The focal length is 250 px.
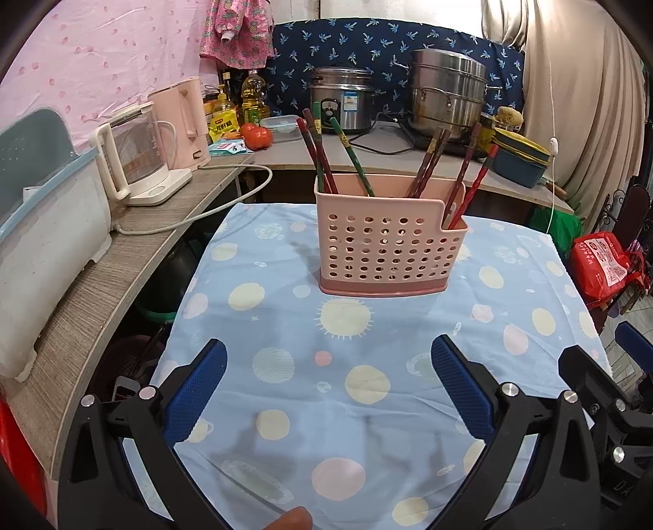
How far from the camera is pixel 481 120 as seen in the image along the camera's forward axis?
2.415 feet

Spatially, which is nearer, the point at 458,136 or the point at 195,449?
the point at 195,449

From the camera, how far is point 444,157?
704 mm

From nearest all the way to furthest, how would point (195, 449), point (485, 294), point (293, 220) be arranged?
point (195, 449) → point (485, 294) → point (293, 220)

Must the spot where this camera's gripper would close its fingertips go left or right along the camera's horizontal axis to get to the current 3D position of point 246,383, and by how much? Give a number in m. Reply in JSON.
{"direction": "left", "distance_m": 0.088}

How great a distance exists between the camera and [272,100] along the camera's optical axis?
1021 millimetres

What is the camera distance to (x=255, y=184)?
2.588 ft

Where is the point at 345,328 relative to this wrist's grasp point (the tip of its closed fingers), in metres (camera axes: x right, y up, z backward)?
(0.022, -0.042, -0.166)

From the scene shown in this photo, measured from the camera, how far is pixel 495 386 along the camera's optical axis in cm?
6.6

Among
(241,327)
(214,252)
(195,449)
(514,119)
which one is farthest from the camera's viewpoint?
(514,119)

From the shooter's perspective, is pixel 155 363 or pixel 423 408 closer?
pixel 423 408

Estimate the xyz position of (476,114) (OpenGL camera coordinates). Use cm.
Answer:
(51.0, 51.1, -62.9)

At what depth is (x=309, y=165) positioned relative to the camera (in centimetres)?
61.1

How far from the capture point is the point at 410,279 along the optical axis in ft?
1.032

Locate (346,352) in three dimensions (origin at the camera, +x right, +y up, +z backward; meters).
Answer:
(0.022, -0.100, -0.272)

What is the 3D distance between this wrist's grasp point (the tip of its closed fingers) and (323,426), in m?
0.147

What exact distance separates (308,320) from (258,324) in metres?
0.064

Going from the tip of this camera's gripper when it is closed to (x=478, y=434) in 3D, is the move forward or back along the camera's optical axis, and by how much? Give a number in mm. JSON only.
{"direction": "back", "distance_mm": 72}

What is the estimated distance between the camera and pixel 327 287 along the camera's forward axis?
33.7cm

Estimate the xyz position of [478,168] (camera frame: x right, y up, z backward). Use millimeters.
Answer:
(485, 306, -655)

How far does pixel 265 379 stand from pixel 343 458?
0.118 metres

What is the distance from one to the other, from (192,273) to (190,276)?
0.48 inches

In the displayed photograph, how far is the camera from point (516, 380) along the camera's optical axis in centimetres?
21.8

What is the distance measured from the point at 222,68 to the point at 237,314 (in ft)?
3.597

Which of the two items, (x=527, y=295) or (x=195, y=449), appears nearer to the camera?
(x=195, y=449)

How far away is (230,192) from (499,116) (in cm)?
102.1

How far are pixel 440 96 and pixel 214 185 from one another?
69.9 cm
